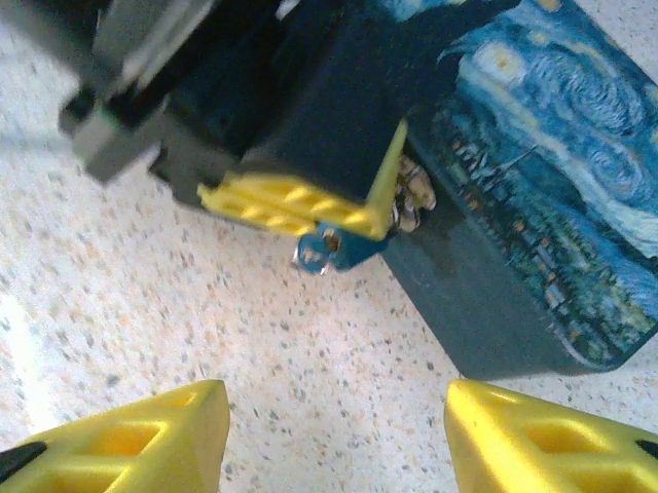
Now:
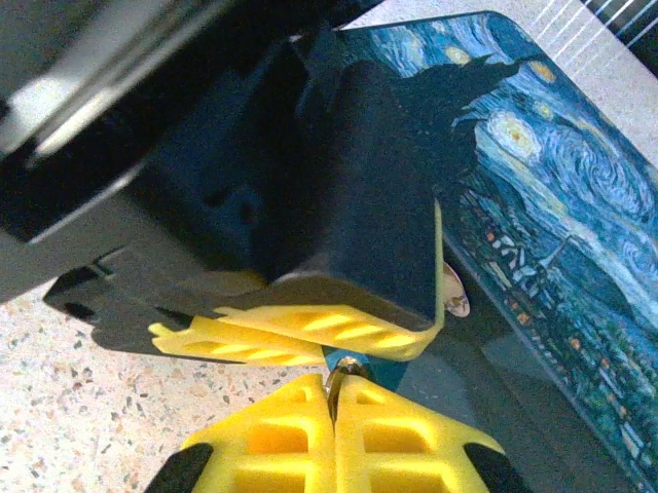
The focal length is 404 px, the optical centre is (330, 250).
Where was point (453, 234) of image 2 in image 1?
[422, 144]
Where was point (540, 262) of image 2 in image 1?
[500, 166]
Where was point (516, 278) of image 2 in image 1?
[473, 177]
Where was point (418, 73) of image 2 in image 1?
[413, 16]
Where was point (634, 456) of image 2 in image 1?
[552, 307]
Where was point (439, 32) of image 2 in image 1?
out of view
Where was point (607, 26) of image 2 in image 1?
out of view
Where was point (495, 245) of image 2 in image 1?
[458, 153]
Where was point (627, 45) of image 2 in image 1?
out of view
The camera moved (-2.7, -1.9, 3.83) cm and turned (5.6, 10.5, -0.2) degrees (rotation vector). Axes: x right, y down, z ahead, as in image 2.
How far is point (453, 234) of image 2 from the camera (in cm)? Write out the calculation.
In image 1: (422, 144)
Lens distortion: small
With the camera's turn undone = (422, 144) rotated by (-5.6, -10.5, 0.2) degrees = (346, 188)
Parallax in x = 346 - 453 = -107 px
Pixels from centre = 346 - 330 = 16 px
Depth = (focal length * move right - pixels from centre * move ahead) / parallax = (404 * (-2.7) - 16 * 3.83) / (-107) = (-1090.8 - 61.28) / (-107) = -1152.08 / (-107) = 10.8 cm
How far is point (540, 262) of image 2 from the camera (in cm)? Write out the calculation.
In image 1: (500, 166)
Lens distortion: small
With the camera's turn undone = (500, 166) rotated by (-5.6, -10.5, 0.2) degrees = (417, 211)
Parallax in x = 417 - 540 = -123 px
Pixels from centre = 417 - 330 = 87 px
Depth = (focal length * move right - pixels from centre * move ahead) / parallax = (404 * (-2.7) - 87 * 3.83) / (-123) = (-1090.8 - 333.21) / (-123) = -1424.01 / (-123) = 11.6 cm
